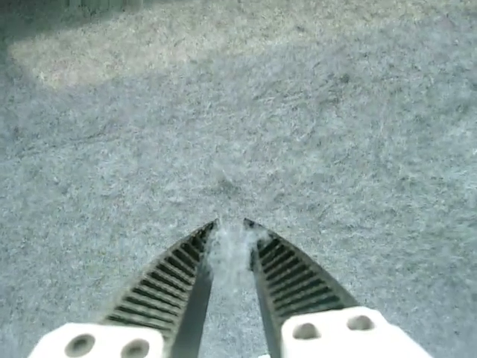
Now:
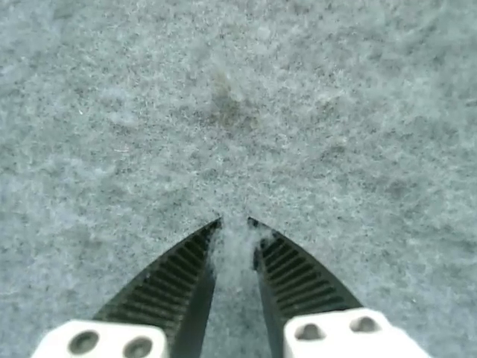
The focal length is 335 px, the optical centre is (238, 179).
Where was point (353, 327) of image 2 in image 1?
on the gripper
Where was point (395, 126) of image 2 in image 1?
[305, 179]
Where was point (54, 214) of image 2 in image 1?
[149, 252]
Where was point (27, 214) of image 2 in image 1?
[136, 254]
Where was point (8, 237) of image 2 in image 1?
[128, 268]
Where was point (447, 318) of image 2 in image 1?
[346, 264]
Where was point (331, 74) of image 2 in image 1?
[271, 160]
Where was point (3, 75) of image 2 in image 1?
[111, 188]
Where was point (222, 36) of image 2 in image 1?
[217, 151]
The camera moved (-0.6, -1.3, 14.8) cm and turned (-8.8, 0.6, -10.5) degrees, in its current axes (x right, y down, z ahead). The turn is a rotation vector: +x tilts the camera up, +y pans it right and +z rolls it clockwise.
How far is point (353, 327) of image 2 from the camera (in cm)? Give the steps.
In image 1: it moves with the camera, so can't triangulate
Estimated depth ≈ 7.7 cm
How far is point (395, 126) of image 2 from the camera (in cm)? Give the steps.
In image 1: (305, 179)
Lens distortion: small
With the camera's turn undone = (305, 179) rotated by (8.8, -0.6, 10.5) degrees = (306, 140)
Shift in x = 306 - 395 = -89 px
Pixels from centre = 306 - 238 = 68 px
Depth = (focal length · move right - pixels from centre · move ahead) / shift = (335 · (-0.6) - 68 · 14.8) / (-89) = (-201 - 1006.4) / (-89) = -1207.4 / (-89) = 13.6 cm
